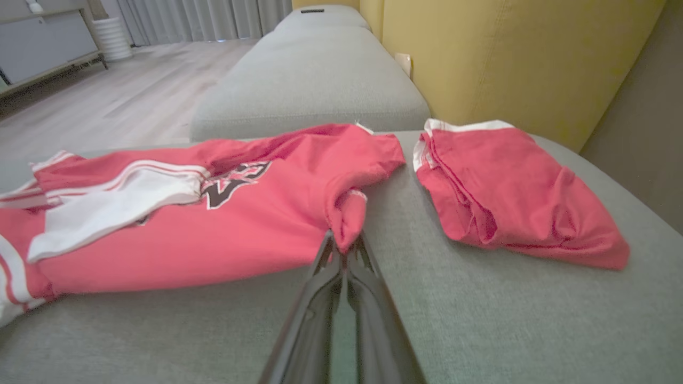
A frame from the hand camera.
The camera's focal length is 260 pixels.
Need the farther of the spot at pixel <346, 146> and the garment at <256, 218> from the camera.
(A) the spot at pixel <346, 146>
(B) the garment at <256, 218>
(A)
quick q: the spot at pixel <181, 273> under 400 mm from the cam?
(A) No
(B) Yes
(B)
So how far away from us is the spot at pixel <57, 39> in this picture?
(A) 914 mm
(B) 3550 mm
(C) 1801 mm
(C)
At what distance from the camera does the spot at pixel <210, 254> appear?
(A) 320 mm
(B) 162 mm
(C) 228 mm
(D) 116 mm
(B)
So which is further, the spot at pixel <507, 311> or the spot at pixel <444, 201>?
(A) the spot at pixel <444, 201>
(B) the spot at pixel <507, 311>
(A)
